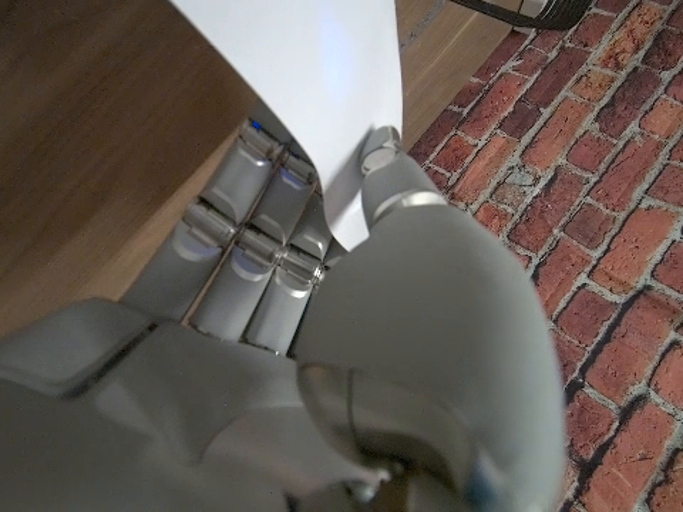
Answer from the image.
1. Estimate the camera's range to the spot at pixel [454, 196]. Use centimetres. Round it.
~69 cm.
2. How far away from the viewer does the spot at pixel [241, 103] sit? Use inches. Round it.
~13 in.
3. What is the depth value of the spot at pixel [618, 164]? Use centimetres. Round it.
~69 cm.
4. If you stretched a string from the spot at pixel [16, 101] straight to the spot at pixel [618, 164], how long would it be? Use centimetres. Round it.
~89 cm.
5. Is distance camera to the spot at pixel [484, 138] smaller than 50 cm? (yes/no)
No.
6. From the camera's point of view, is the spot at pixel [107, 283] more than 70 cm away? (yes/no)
No.
